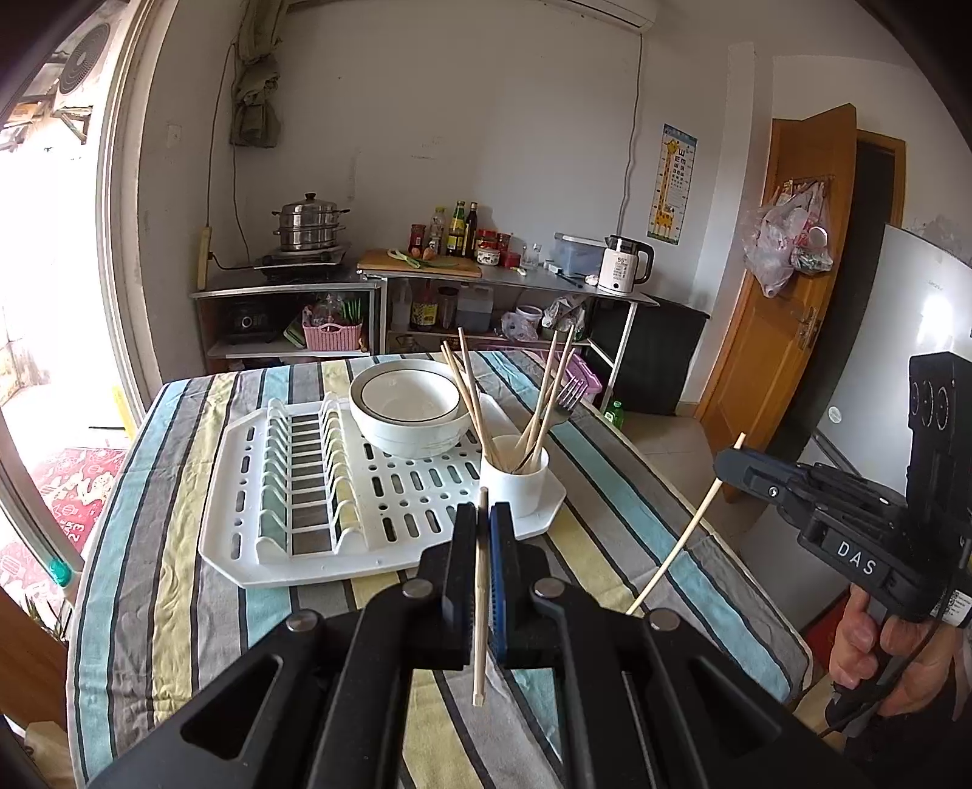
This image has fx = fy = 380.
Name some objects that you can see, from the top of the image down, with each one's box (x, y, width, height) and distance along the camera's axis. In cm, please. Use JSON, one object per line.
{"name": "white electric kettle", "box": [597, 235, 57, 59], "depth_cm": 132.1}
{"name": "wooden cutting board", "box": [357, 249, 125, 30], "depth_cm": 122.8}
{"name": "clear plastic bag", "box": [541, 294, 47, 42], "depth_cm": 170.2}
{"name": "clear plastic bag", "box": [501, 312, 37, 30], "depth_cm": 167.7}
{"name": "pink plastic basket", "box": [303, 316, 59, 35], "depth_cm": 124.1}
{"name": "pink plastic basket", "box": [526, 349, 77, 53], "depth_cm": 165.7}
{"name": "white bowl", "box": [350, 359, 113, 66], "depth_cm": 46.8}
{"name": "white plastic dish rack", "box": [199, 395, 367, 193], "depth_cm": 36.6}
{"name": "white bowl", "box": [350, 399, 121, 60], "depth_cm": 39.2}
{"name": "white bowl", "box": [479, 435, 70, 83], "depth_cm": 35.9}

